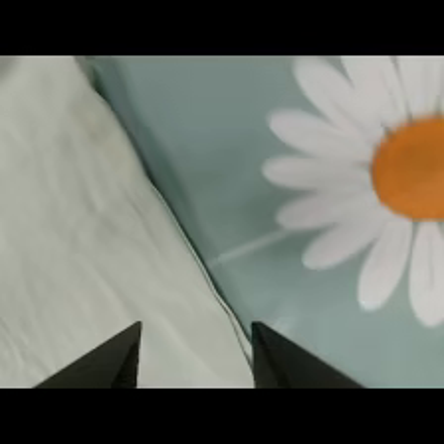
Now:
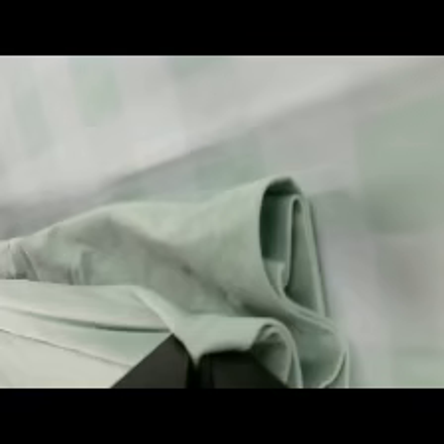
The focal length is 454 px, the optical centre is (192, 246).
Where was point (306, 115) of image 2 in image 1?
out of view
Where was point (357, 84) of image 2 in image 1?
out of view
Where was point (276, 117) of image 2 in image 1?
out of view
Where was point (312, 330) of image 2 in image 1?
out of view
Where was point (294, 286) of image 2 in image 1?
out of view
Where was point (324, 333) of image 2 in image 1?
out of view
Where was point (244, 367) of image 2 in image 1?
on the gripper
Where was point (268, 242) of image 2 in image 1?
out of view
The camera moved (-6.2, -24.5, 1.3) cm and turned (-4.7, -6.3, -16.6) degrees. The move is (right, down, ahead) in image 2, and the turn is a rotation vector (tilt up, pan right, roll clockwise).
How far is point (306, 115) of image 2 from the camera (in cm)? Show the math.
Match in image 1: out of view, so can't triangulate
Estimated depth ≈ 17.3 cm
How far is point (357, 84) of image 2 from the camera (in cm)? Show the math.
Match in image 1: out of view, so can't triangulate
Estimated depth ≈ 15.7 cm
